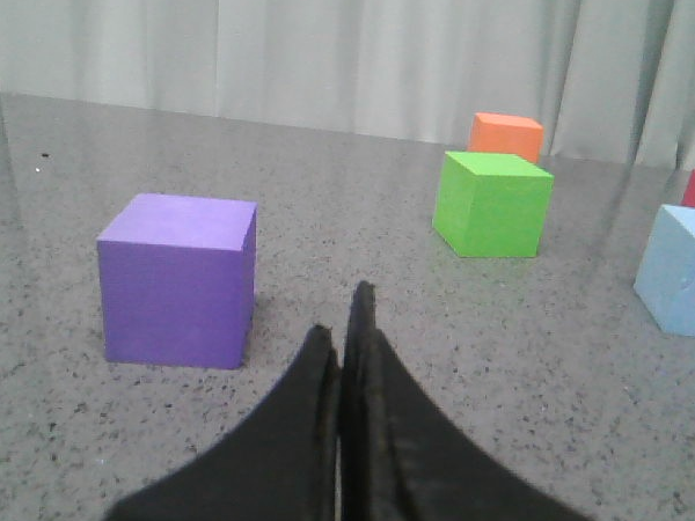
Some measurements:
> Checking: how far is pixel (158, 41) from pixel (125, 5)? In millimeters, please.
55
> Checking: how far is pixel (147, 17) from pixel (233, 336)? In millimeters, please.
595
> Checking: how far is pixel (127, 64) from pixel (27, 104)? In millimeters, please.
131
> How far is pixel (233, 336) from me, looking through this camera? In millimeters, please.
258
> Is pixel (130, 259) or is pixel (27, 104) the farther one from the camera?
pixel (27, 104)
